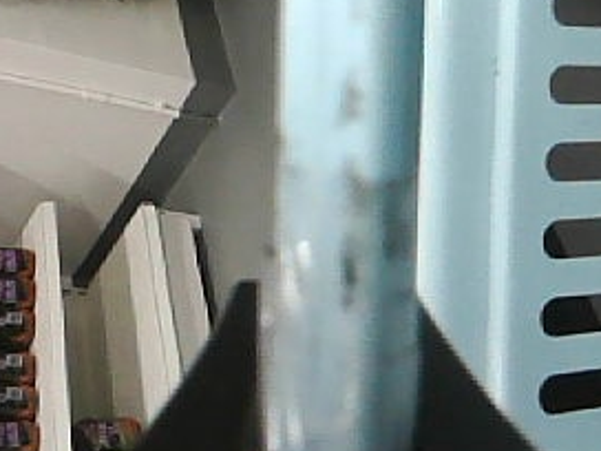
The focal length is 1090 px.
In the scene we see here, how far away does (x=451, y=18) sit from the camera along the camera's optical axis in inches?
8.66

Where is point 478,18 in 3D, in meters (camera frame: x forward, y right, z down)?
(0.222, 0.037, -0.042)

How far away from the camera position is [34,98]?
2.51 meters

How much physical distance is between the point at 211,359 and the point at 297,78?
3.0cm

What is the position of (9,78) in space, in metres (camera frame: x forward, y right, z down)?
(2.451, -0.649, -0.328)

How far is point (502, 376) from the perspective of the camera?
0.24 m

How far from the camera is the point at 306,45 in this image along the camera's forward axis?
0.08 metres

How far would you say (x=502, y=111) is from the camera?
0.23 m

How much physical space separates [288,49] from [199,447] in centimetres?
3.1

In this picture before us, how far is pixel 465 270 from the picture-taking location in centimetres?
23.0

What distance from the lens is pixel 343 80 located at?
8.1 centimetres

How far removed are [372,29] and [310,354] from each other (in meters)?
0.02

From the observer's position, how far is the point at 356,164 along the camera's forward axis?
8.1 cm

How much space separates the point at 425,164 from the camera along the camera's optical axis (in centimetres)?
22.8

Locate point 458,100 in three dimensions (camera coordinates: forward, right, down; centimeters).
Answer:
(22.3, 3.2, -2.5)
